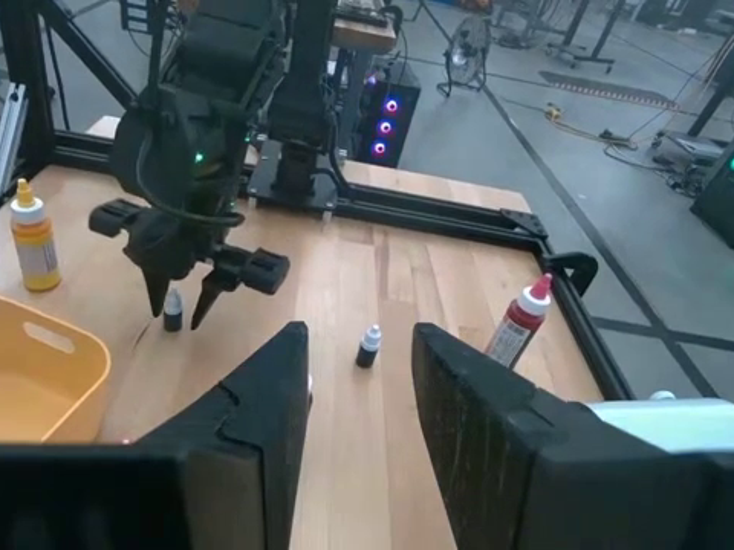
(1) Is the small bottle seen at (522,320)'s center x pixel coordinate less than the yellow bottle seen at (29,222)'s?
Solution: no
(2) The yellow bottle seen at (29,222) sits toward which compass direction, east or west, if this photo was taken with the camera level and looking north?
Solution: west
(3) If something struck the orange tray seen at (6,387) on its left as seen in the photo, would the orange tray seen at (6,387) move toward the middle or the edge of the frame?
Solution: the middle
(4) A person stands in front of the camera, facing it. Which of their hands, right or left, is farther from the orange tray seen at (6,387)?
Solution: left
